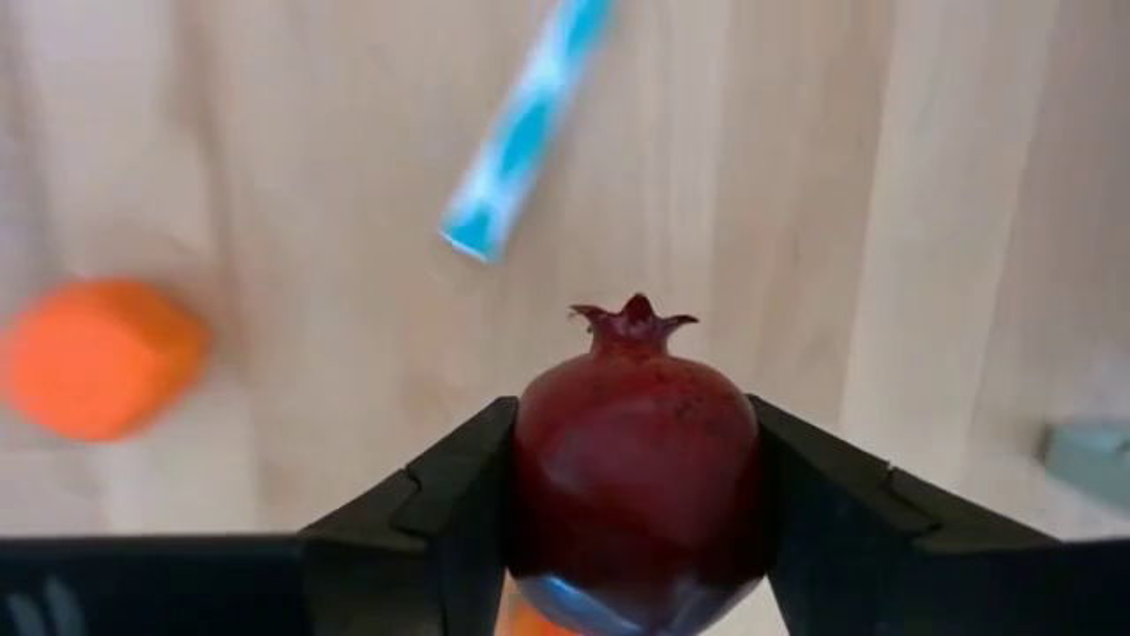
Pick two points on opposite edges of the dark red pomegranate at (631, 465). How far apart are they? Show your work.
Physical span ≈ 3.7 cm
Edges: (514, 465), (761, 465)
Apparent span = 761 - 514 = 247 px
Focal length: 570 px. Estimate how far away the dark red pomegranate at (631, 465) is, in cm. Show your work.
Depth = focal length * physical span / apparent span = 570 * 3.7 / 247 = 8.5 cm
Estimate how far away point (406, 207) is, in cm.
16.5
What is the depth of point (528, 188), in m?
0.17
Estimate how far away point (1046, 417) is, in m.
0.20
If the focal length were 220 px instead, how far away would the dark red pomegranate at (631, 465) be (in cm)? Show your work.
Depth = focal length * physical span / apparent span = 220 * 3.7 / 247 = 3.3 cm
